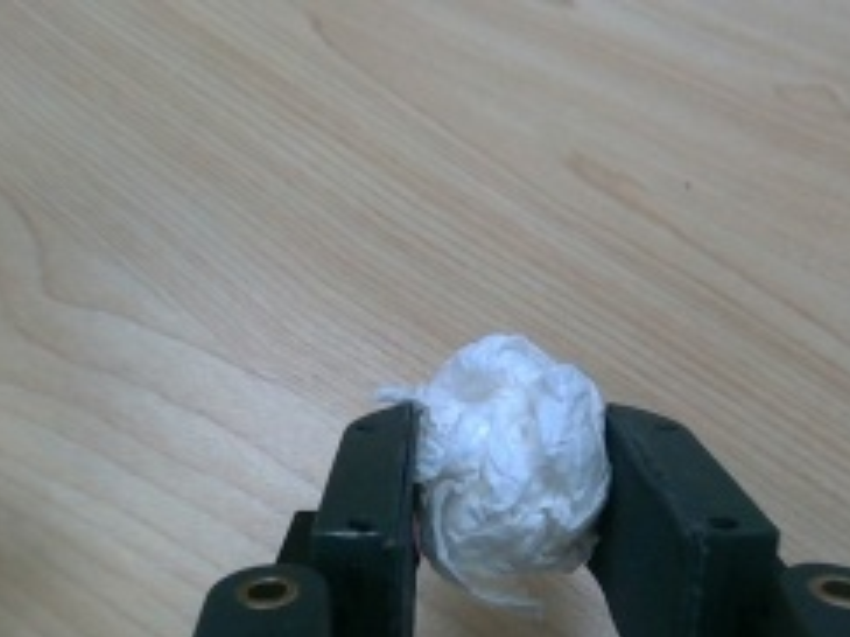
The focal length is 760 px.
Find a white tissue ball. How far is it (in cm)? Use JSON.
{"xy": [512, 446], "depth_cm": 9.1}
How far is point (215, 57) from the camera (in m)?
0.213
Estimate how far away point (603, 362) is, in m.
0.161
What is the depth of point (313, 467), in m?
0.151
